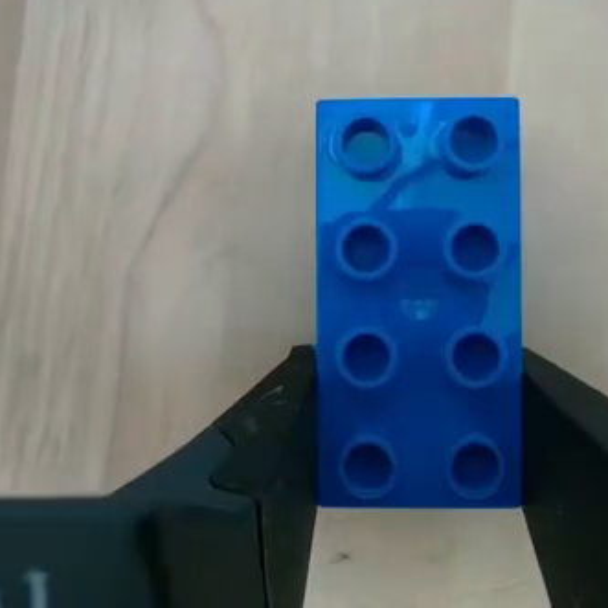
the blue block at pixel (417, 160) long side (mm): 60
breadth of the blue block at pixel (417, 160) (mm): 30
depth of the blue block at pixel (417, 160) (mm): 89
